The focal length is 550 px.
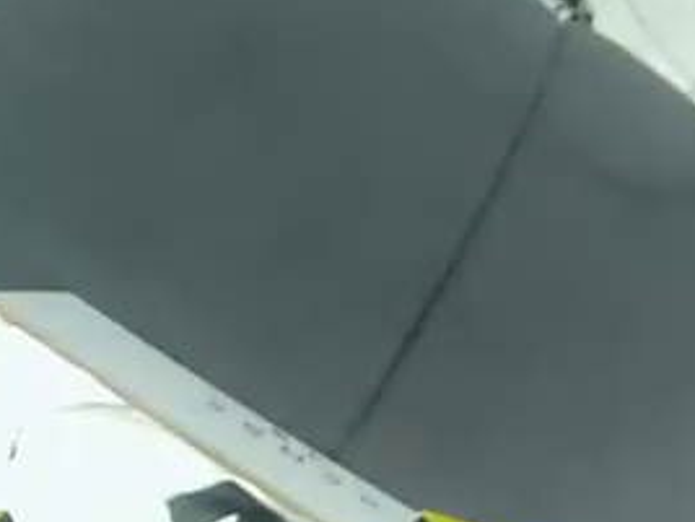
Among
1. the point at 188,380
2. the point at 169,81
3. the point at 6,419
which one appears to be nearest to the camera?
the point at 6,419

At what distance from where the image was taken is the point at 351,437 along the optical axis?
33.7 centimetres

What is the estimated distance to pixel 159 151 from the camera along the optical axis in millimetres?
348

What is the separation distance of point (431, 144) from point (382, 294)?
0.340 ft

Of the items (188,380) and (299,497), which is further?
(188,380)

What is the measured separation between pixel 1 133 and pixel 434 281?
0.331 metres

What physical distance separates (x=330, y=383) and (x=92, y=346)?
5.83 inches

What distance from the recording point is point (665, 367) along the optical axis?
1.140ft

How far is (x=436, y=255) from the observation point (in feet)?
1.141

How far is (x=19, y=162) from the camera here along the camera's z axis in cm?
34.5

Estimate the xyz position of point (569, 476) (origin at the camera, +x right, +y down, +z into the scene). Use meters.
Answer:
(0.161, 0.141, 0.339)

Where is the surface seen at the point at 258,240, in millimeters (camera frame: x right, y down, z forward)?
(-56, -13, 345)

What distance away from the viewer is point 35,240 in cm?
34.1

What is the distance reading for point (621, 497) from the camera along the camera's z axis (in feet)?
1.111

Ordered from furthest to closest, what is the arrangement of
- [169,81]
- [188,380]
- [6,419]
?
[169,81] → [188,380] → [6,419]

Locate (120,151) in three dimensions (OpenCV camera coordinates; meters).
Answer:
(-0.152, -0.078, 0.348)

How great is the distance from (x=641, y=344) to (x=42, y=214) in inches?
17.09

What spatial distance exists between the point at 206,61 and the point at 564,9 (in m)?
1.112

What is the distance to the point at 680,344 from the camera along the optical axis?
350 mm

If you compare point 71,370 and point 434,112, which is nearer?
point 71,370

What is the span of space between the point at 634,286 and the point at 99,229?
37.3 cm

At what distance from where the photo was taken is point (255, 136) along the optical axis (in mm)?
351

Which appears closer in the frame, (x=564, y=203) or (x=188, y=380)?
(x=188, y=380)
